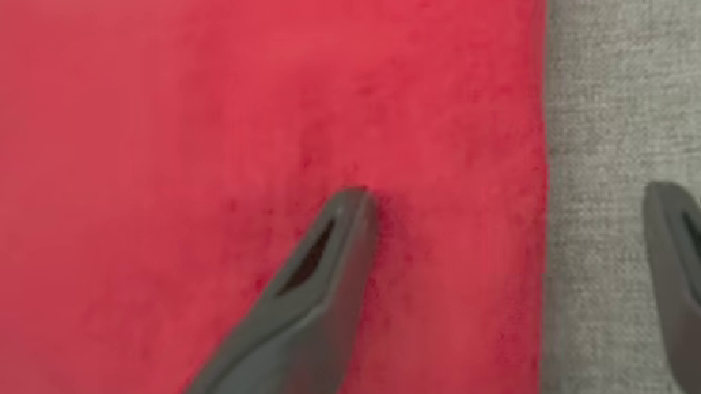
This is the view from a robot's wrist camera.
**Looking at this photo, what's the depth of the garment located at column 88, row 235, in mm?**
131 millimeters

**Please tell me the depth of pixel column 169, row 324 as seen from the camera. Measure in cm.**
12.2 centimeters

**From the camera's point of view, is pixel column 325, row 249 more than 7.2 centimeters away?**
Yep

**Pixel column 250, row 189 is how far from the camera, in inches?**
4.7 inches

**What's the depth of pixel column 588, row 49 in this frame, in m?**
0.115 meters

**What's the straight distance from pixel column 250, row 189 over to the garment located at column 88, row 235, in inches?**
1.3 inches

